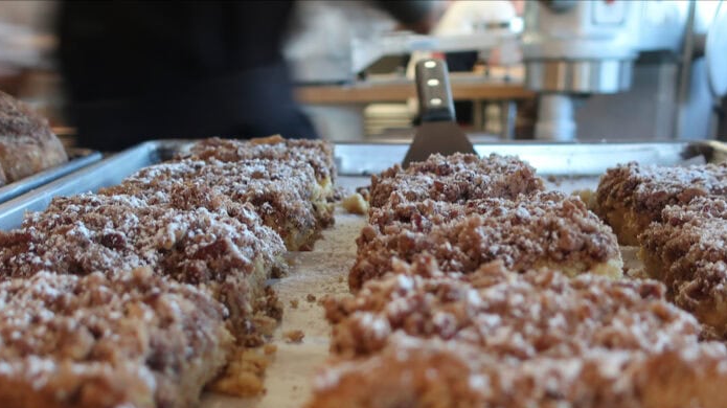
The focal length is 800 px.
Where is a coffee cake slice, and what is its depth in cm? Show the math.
Position in the image: (510, 312)
Opposite edges: (324, 302), (697, 321)
Size in pixels = sqrt((697 - 324)^2 + (321 - 302)^2) = 373 px
Real size ≈ 10.0 cm
Distance = focal length * real size / size in pixels = 800 * 10.0 / 373 = 21.4 cm
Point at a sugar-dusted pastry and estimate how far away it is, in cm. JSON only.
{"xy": [155, 245], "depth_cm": 27.3}
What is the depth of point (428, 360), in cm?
18.8
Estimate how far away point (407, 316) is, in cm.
21.1
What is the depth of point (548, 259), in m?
0.264
